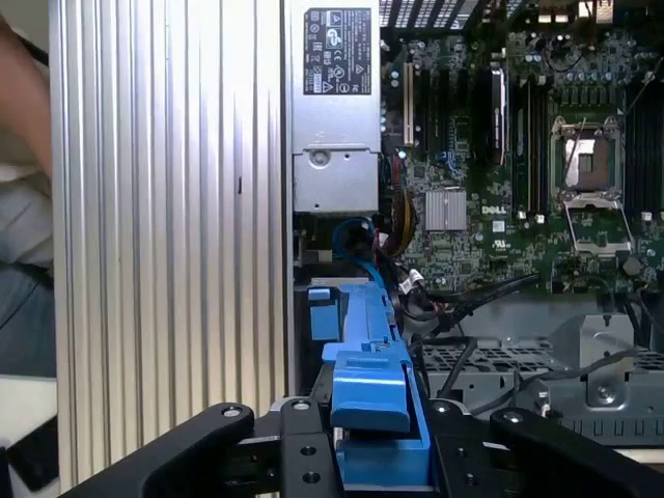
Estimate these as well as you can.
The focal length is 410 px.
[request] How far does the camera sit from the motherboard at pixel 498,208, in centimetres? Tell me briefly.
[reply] The depth of the motherboard at pixel 498,208 is 44.5 centimetres.
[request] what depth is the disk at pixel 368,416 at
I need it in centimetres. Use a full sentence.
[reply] The distance between the camera and the disk at pixel 368,416 comes out to 9.8 centimetres.
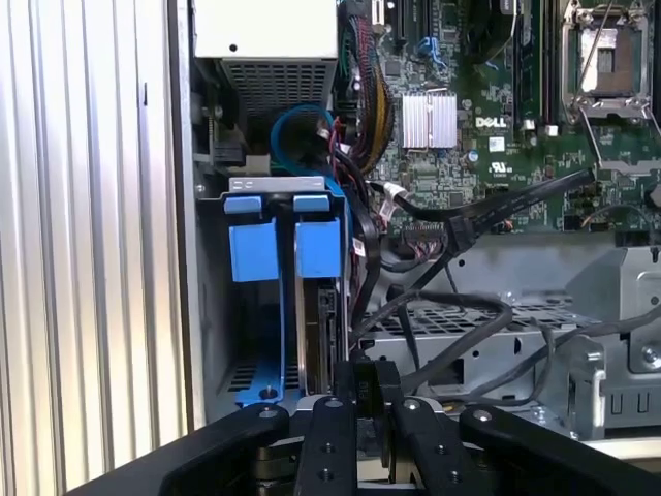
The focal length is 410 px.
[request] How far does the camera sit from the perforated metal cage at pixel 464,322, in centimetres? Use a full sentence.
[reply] The depth of the perforated metal cage at pixel 464,322 is 28.9 centimetres.
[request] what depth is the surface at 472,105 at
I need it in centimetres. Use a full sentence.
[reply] The distance between the camera and the surface at 472,105 comes out to 33.0 centimetres.
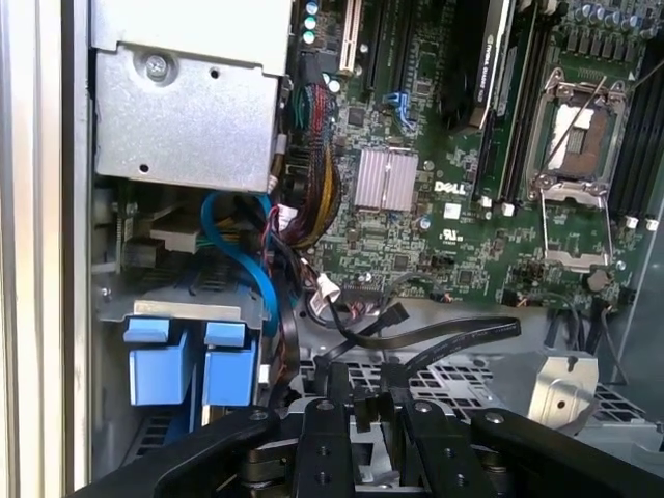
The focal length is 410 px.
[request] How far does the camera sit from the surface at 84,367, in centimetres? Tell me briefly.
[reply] The depth of the surface at 84,367 is 16.0 centimetres.
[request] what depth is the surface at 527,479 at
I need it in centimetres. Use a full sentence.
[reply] The distance between the camera and the surface at 527,479 comes out to 10.0 centimetres.
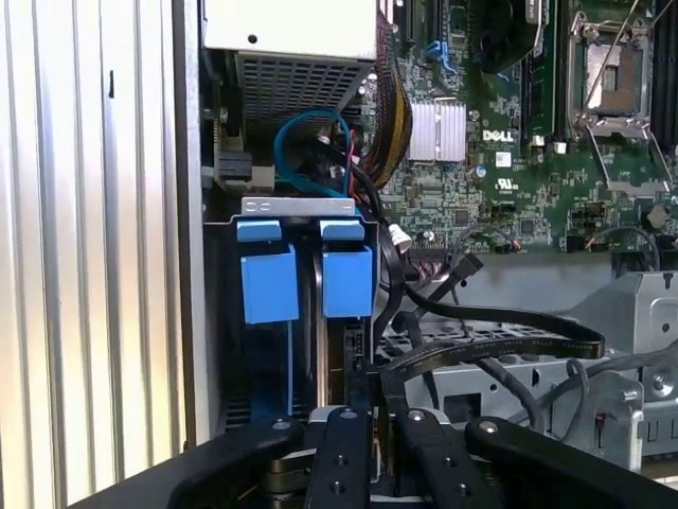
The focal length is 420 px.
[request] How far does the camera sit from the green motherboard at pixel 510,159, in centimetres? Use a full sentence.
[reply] The depth of the green motherboard at pixel 510,159 is 32.5 centimetres.
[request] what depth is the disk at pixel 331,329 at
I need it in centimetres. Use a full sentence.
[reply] The distance between the camera and the disk at pixel 331,329 comes out to 17.4 centimetres.
